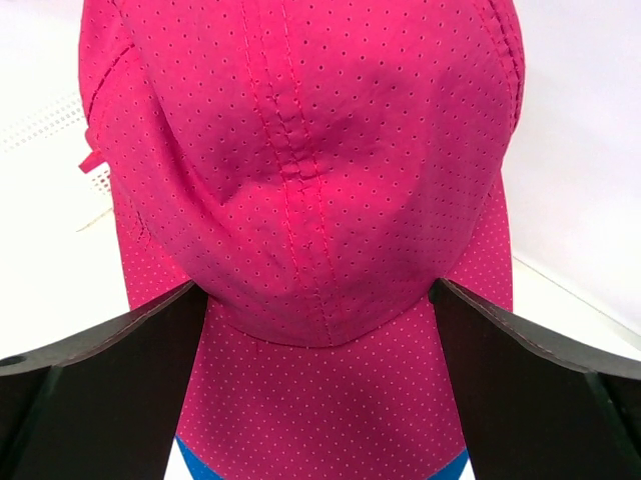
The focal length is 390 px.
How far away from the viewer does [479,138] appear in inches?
5.16

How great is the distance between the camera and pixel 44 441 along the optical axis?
0.215 ft

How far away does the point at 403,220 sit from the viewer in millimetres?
129

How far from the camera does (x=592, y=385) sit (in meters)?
0.062

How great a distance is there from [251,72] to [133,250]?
0.347 ft

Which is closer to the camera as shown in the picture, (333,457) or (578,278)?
(333,457)

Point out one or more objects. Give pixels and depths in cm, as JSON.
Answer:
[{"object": "pink brim", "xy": [230, 428], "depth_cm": 17.3}, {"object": "pink crown", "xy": [318, 285], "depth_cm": 13.0}]

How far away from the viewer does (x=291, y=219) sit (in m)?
0.121

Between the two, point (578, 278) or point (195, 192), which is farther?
point (578, 278)

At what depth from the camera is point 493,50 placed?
11.8cm

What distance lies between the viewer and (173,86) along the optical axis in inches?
4.16

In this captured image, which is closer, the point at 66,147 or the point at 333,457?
the point at 333,457

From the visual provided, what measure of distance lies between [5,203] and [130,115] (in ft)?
2.306

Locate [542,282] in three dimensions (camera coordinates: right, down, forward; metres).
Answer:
(0.307, 0.052, 0.541)

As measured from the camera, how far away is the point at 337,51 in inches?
3.95

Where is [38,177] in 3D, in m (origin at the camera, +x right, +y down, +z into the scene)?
(-0.489, -0.117, 0.668)

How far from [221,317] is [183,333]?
0.035 metres

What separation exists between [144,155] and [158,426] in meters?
0.079
